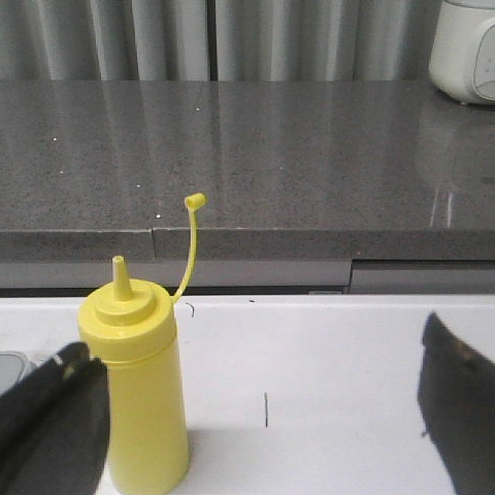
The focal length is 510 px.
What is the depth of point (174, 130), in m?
0.835
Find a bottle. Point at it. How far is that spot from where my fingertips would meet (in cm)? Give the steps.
Where the fingertips would meet: at (262, 374), depth ≈ 11.7 cm
Bottle: at (127, 325), depth ≈ 31.6 cm
Ahead = object depth − fingertip depth = 31.6 − 11.7 = 19.9 cm
Right of the fingertips ≈ -7.9 cm
Down from the fingertips ≈ 2.4 cm
Distance = √(ahead² + right² + down²) = √(19.9² + (-7.9)² + 2.4²) = 21.5 cm
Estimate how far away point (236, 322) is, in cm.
56.8
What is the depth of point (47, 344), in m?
0.538
